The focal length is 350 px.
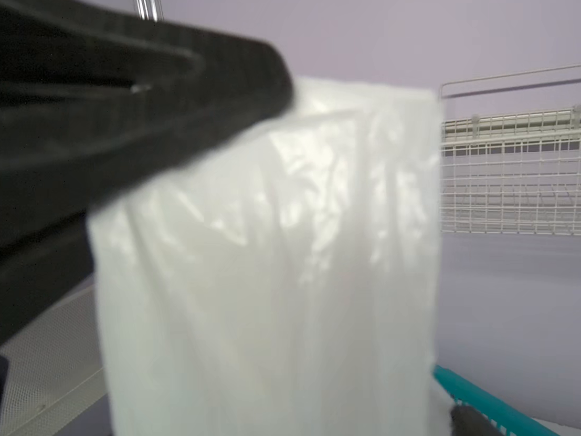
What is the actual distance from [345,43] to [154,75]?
495mm

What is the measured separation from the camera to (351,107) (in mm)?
54

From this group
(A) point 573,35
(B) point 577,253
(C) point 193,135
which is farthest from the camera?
(B) point 577,253

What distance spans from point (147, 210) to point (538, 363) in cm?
60.7

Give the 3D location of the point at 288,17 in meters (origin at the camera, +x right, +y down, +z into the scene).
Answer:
(-0.002, -0.281, 0.535)

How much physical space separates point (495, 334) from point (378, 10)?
45.7 centimetres

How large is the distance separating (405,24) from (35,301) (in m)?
0.51

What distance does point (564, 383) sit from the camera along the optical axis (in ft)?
1.57

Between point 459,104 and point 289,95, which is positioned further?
point 459,104

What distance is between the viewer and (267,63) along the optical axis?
0.204ft

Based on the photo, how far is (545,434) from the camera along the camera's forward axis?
1.155ft

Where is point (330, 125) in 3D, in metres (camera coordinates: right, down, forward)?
(0.006, -0.013, 0.053)

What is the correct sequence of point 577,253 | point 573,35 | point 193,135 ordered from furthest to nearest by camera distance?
point 577,253
point 573,35
point 193,135

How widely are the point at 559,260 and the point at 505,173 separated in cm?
12.9

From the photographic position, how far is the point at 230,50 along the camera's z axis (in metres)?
0.06

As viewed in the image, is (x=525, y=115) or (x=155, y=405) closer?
(x=155, y=405)

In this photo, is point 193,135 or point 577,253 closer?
point 193,135

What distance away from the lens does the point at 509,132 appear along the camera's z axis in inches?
16.42

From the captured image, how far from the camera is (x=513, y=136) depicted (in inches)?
15.65

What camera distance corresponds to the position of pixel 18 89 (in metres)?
0.07

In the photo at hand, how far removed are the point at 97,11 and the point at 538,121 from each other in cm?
47.2

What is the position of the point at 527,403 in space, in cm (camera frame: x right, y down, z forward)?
(35.0, 25.7, 50.9)

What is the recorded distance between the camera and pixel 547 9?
382 mm
